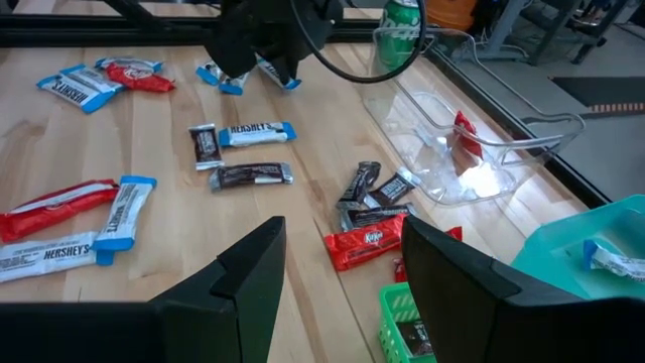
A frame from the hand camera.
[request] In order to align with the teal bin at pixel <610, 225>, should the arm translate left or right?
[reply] right
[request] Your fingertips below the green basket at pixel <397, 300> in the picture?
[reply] No.
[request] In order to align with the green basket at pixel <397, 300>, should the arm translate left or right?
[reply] right
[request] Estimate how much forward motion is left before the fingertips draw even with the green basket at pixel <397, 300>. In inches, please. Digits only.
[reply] 4.3
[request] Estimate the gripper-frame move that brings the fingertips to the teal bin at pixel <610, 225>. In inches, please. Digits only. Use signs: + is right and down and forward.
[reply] 12.8, 5.0, 9.5
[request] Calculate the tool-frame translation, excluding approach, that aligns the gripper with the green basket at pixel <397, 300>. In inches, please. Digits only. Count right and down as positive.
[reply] 1.9, 4.8
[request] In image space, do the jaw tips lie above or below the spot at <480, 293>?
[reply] Above.
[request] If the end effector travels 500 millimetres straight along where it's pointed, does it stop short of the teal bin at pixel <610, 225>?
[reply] No.
